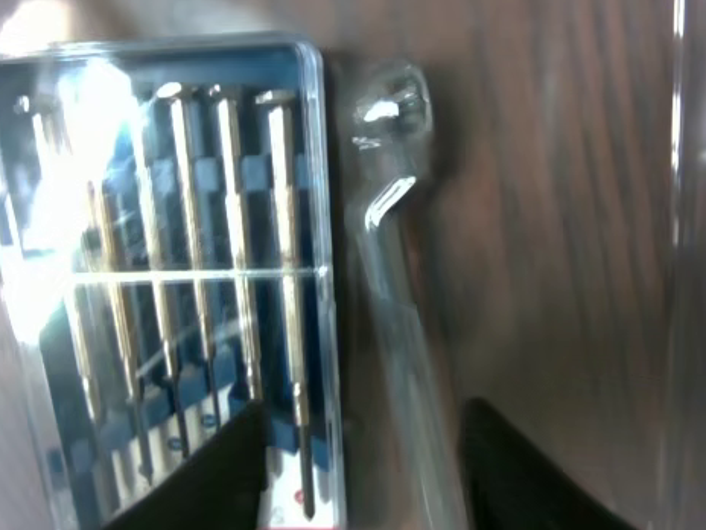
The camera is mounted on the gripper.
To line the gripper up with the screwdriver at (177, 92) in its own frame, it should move 4 centimeters left and 6 centimeters up.
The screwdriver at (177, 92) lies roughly 8 centimeters from the fingertips.
